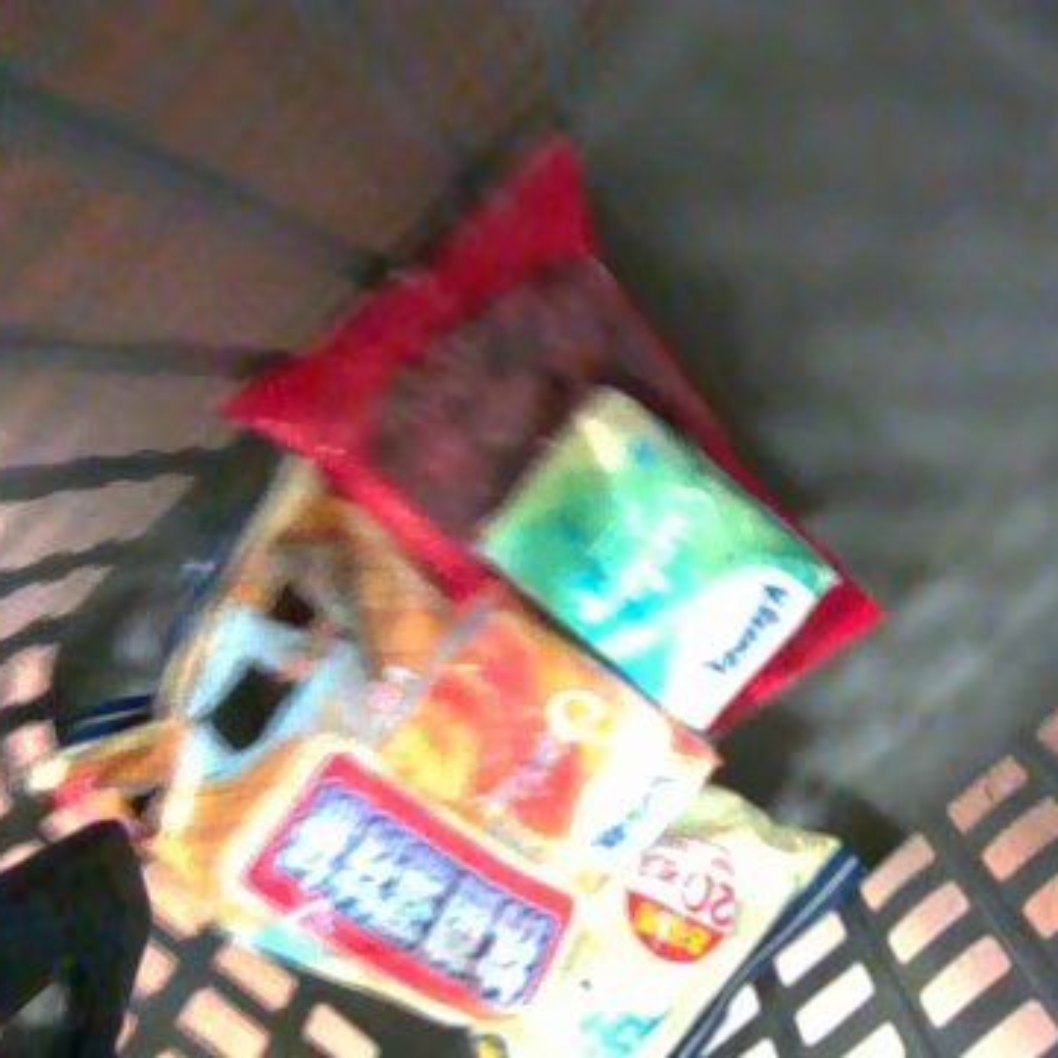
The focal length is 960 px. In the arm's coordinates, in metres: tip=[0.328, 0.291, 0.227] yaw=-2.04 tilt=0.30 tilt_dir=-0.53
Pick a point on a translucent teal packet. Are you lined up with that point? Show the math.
Translucent teal packet: pixel (659, 562)
Going straight down, the gripper lands at: (605, 585)
Error right in the image ≈ 0.013 m
Error up in the image ≈ 0.005 m
Image right, in the arm's axes = (cos(yaw), sin(yaw)) = (cos(-2.04), sin(-2.04)) = (-0.452, -0.892)
Image up, in the arm's axes = (-sin(yaw), cos(yaw)) = (0.892, -0.452)
Move = error right × image right + error up × image up = 0.013 × (-0.452, -0.892) + 0.005 × (0.892, -0.452) = (-0.001, -0.014) m
New position = tip + move = (0.328, 0.291) + (-0.001, -0.014) = (0.327, 0.277) m
Distance to move = √((-0.001)² + (-0.014)²) = 0.014 m
Lined up (within 0.02 m)? 0.014 < 0.02, so yes
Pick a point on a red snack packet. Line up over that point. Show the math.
Red snack packet: pixel (424, 401)
Going straight down, the gripper lands at: (605, 585)
Error right in the image ≈ -0.046 m
Error up in the image ≈ 0.043 m
Image right, in the arm's axes = (cos(yaw), sin(yaw)) = (cos(-2.04), sin(-2.04)) = (-0.452, -0.892)
Image up, in the arm's axes = (-sin(yaw), cos(yaw)) = (0.892, -0.452)
Move = error right × image right + error up × image up = -0.046 × (-0.452, -0.892) + 0.043 × (0.892, -0.452) = (0.059, 0.022) m
New position = tip + move = (0.328, 0.291) + (0.059, 0.022) = (0.387, 0.313) m
Distance to move = √(0.059² + 0.022²) = 0.063 m
Lined up before moving (within 0.02 m)? 0.063 ≥ 0.02, so no
